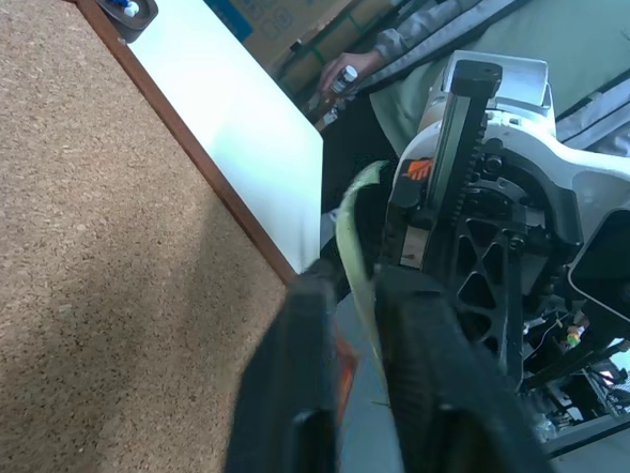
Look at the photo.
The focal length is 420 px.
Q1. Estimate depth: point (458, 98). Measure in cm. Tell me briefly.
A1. Point (458, 98) sits 9.6 centimeters from the camera.

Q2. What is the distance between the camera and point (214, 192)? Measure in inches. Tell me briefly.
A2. The distance from the camera to point (214, 192) is 10.5 inches.

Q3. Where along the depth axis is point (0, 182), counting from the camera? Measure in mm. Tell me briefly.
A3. In this image, the depth of point (0, 182) is roughly 148 millimeters.

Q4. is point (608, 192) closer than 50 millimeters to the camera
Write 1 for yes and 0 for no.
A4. 0

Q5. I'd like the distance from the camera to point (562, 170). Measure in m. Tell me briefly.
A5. In this image, the depth of point (562, 170) is roughly 0.124 meters.

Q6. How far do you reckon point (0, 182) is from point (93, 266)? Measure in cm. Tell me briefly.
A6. Straight-line distance, point (0, 182) to point (93, 266): 4.2 centimeters.

